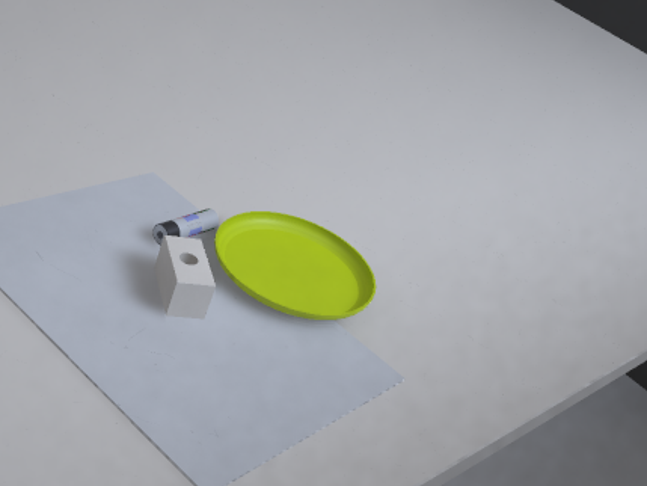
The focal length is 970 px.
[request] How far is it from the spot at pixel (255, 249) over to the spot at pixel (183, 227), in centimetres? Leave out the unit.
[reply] 8
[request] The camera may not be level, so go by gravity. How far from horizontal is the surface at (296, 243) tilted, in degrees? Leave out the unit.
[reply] 0
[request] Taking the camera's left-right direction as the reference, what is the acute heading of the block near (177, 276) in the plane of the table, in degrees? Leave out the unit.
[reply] 73
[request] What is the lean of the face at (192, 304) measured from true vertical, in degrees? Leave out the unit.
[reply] 0
